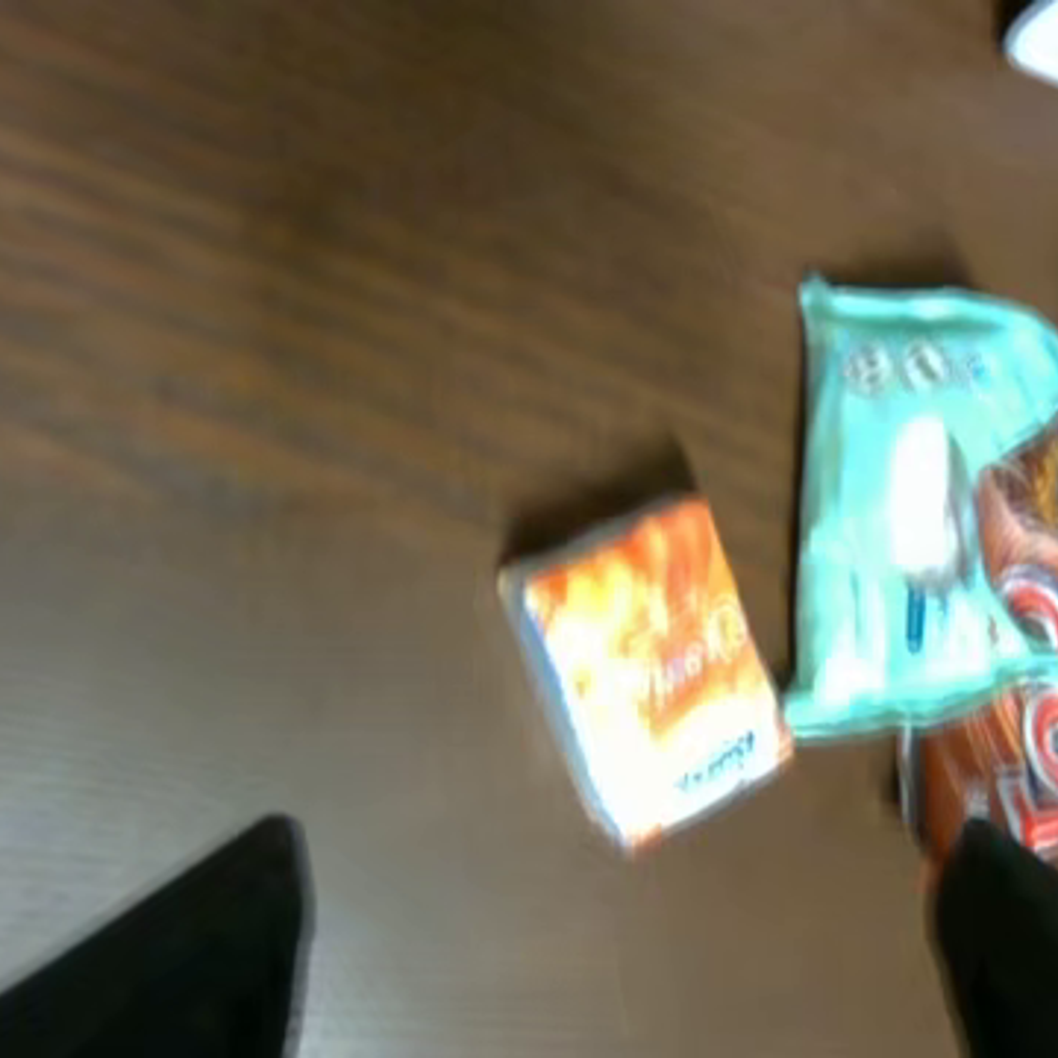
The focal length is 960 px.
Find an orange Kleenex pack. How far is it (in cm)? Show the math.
Location: (624, 601)
Edge pixels: (596, 529), (709, 811)
Apparent size = √((709 − 596)² + (811 − 529)²) = 304 px
Real size ≈ 7.6 cm
Distance = focal length × real size / apparent size = 960 × 7.6 / 304 = 24.0 cm
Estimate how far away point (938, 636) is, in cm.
25.4
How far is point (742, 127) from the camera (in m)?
0.26
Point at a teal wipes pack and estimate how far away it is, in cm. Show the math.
Location: (950, 371)
Edge pixels: (937, 720), (952, 291)
Apparent size = √((952 − 937)² + (720 − 291)²) = 429 px
Real size ≈ 11.7 cm
Distance = focal length × real size / apparent size = 960 × 11.7 / 429 = 26.2 cm
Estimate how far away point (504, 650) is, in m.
0.25
